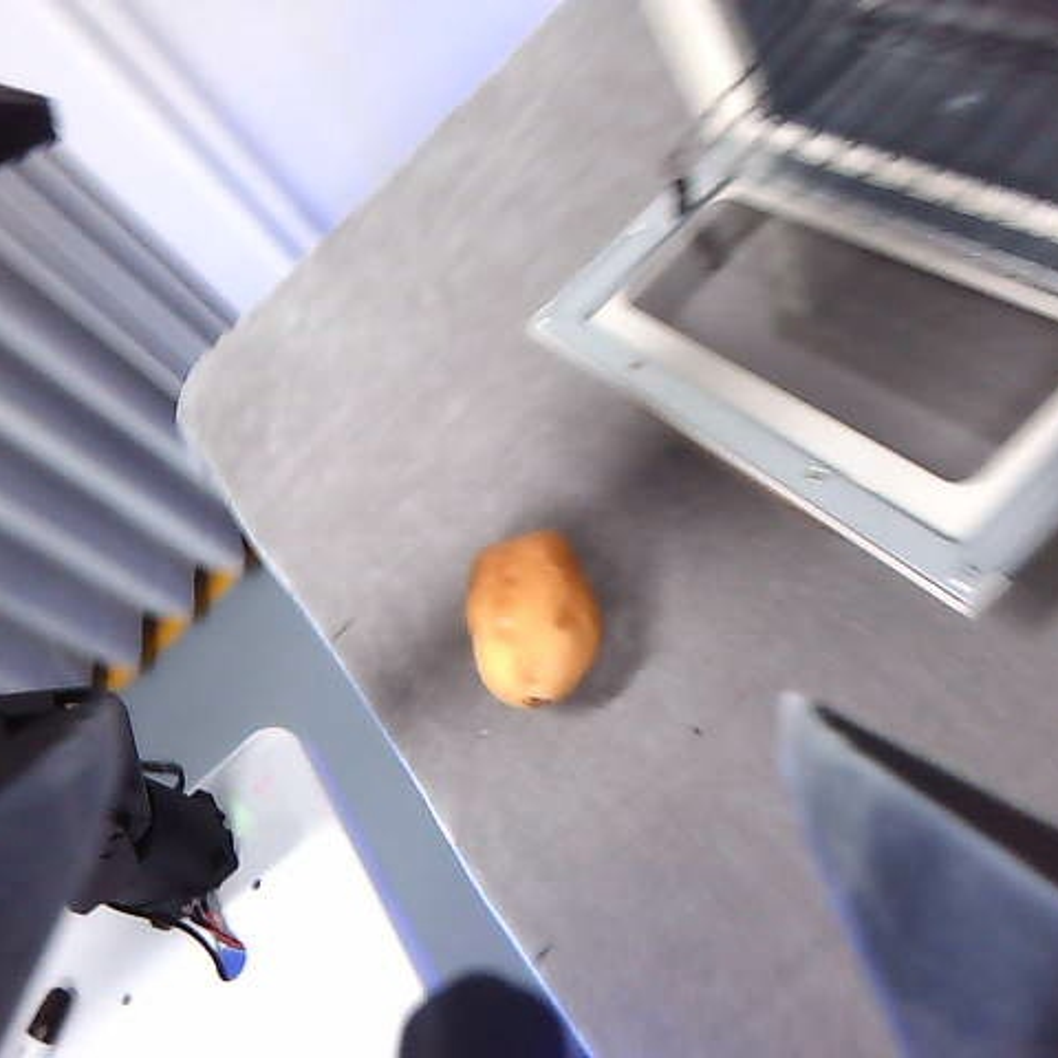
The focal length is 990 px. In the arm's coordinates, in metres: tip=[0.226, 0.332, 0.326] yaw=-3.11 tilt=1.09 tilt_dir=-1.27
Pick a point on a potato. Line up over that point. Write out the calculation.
Potato: at (534, 620)
Where the gripper would land: below the picture
Error right in the picture ~ -0.092 m
Error up in the picture ~ 0.180 m
Picture right, in the arm's axes = (cos(yaw), sin(yaw)) = (cos(-3.11), sin(-3.11)) = (-1.000, -0.032)
Picture up, in the arm's axes = (-sin(yaw), cos(yaw)) = (0.032, -1.000)
Move = error right * picture right + error up * picture up = -0.092 * (-1.000, -0.032) + 0.180 * (0.032, -1.000) = (0.098, -0.177) m
New position = tip + move = (0.226, 0.332) + (0.098, -0.177) = (0.324, 0.155) m
Distance to move = sqrt(0.098**2 + (-0.177)**2) = 0.202 m
Lined up to begin with (within 0.02 m)? 0.202 >= 0.02, so no
